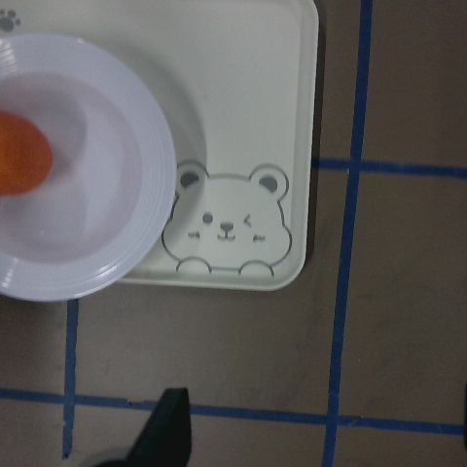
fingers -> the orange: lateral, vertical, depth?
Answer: left by 224 millimeters; up by 99 millimeters; forward by 194 millimeters
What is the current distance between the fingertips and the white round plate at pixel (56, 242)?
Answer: roughly 338 millimeters
